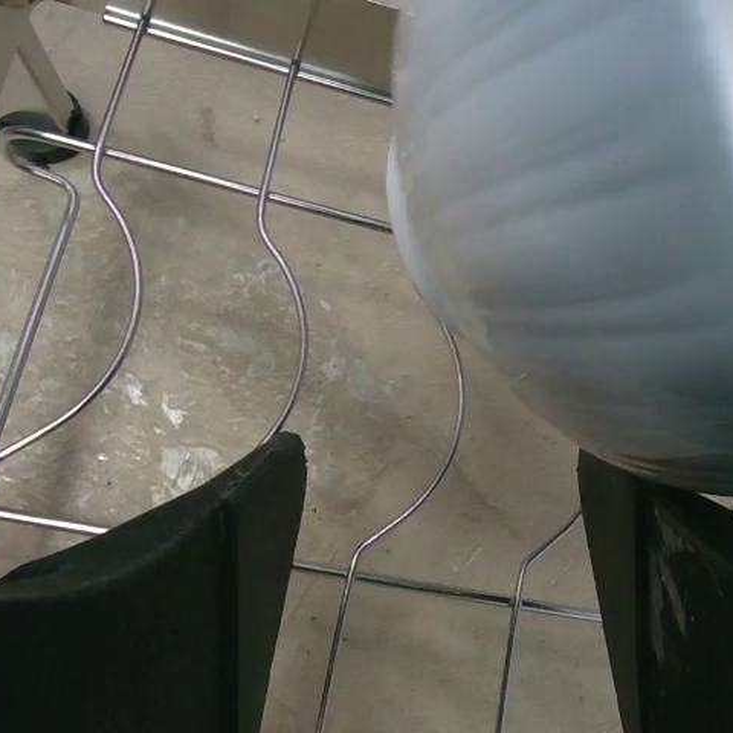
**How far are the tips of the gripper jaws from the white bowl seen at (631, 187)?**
roughly 91 mm

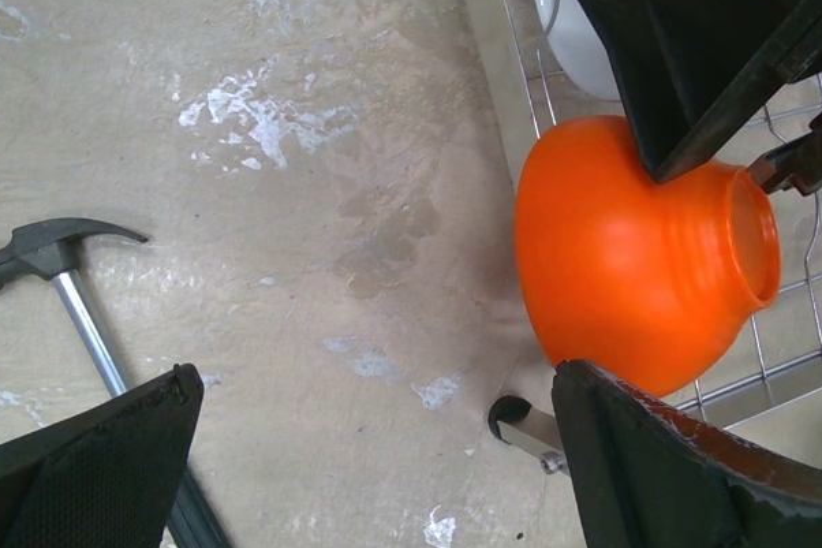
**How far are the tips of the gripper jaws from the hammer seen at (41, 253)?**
roughly 161 mm

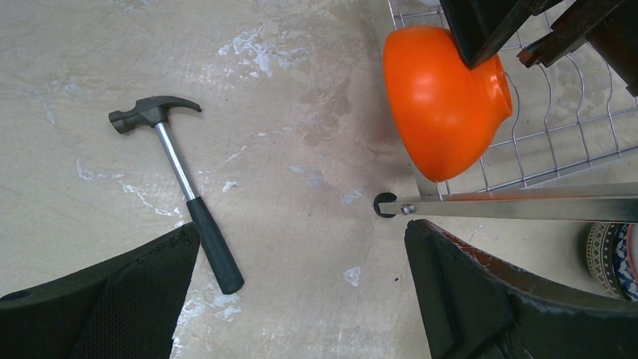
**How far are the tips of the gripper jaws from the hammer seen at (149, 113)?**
roughly 185 mm

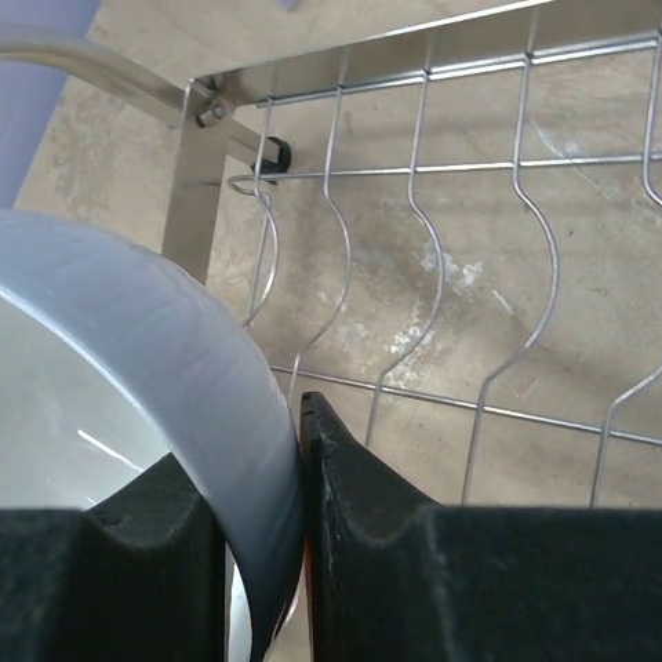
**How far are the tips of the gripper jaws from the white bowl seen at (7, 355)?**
roughly 65 mm

